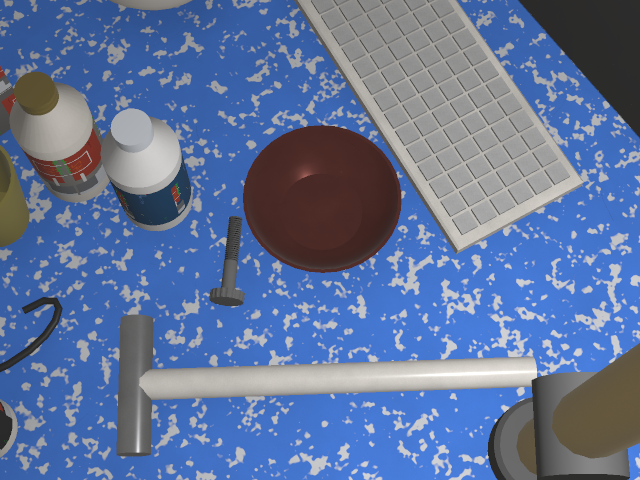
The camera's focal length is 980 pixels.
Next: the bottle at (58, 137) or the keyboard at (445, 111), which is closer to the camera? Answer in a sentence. Of the bottle at (58, 137) and the keyboard at (445, 111), nearest the camera position is the bottle.
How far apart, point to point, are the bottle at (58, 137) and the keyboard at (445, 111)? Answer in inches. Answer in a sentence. Measured point to point, the bottle at (58, 137) and the keyboard at (445, 111) are 13.2 inches apart.
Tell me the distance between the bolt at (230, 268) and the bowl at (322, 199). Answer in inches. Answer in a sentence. distance from the bolt at (230, 268) to the bowl at (322, 199) is roughly 4.1 inches
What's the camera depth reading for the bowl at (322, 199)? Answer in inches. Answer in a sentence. The camera is separated from the bowl at (322, 199) by 33.7 inches.
